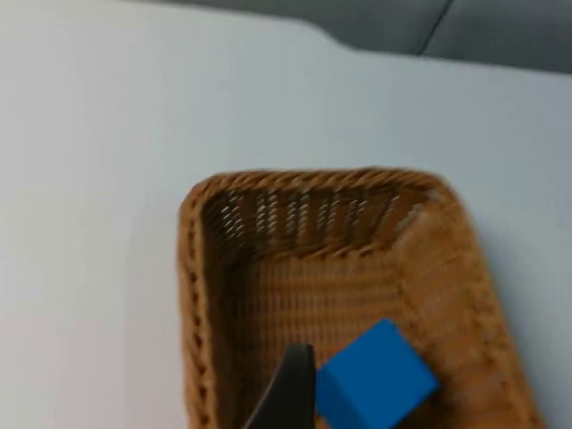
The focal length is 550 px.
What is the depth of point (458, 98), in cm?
54.7
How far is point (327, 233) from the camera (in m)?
0.411
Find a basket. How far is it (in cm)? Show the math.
Pixel: (313, 179)
Endpoints: (180, 298), (496, 298)
Apparent size = 496 - 180 = 316 px
Actual size ≈ 20.2 cm
Depth = focal length * actual size / apparent size = 550 * 20.2 / 316 = 35.2 cm
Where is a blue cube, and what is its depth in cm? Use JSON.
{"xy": [380, 376], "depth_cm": 31.8}
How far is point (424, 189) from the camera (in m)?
0.394
